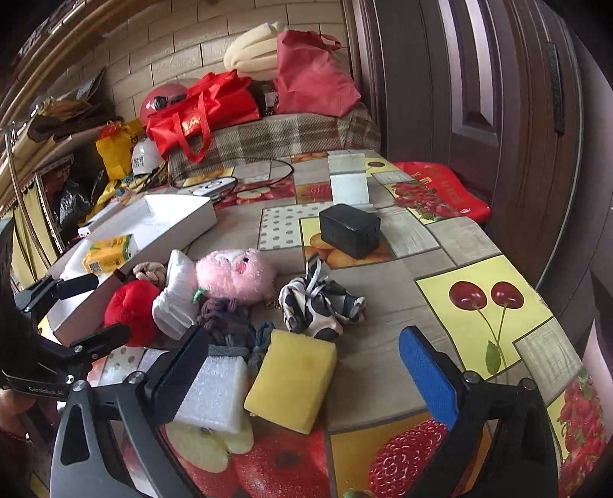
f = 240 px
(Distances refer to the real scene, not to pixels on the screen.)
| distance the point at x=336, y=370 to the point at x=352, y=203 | 253 millimeters. |
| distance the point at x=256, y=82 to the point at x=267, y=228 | 721 millimeters. |
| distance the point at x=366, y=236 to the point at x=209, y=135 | 617 millimeters. |
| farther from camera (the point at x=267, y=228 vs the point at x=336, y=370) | The point at x=267, y=228. |
